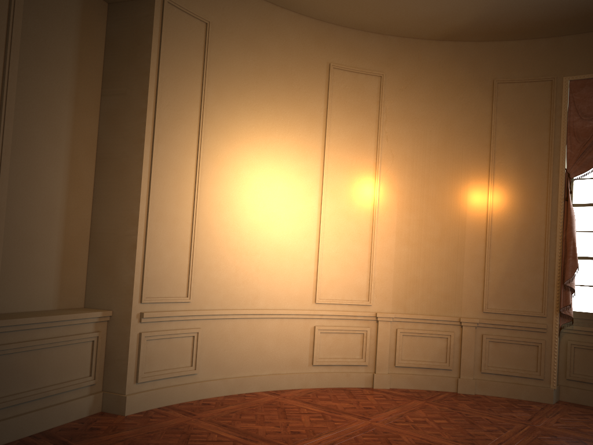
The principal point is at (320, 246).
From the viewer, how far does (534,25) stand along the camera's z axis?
19.1ft

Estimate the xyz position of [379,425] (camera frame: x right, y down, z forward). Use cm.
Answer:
(53, 161, 461)

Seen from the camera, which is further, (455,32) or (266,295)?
(455,32)

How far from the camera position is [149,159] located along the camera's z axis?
182 inches

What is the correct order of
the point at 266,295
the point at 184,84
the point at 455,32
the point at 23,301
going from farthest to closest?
the point at 455,32 → the point at 266,295 → the point at 184,84 → the point at 23,301

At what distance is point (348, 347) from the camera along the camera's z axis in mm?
6059

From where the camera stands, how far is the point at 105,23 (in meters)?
4.79

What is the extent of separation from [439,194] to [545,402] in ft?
8.78

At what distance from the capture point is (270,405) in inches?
198

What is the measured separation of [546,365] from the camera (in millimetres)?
5877

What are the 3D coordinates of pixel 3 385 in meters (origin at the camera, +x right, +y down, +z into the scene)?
(-2.25, 0.98, 3.65)

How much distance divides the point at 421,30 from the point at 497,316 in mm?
3513

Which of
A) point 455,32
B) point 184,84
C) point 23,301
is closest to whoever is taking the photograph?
point 23,301

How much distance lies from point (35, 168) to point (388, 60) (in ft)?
13.5

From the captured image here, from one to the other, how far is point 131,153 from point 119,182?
0.29m

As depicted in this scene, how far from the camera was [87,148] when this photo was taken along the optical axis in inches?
183

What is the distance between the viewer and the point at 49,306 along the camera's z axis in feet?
14.2

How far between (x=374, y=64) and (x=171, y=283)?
3.55m

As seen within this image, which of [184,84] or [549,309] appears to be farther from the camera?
[549,309]

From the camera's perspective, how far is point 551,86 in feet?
19.8

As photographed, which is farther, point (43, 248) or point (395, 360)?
point (395, 360)

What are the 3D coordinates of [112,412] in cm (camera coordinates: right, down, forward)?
(-181, 145, 448)

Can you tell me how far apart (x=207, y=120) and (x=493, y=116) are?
3.41m
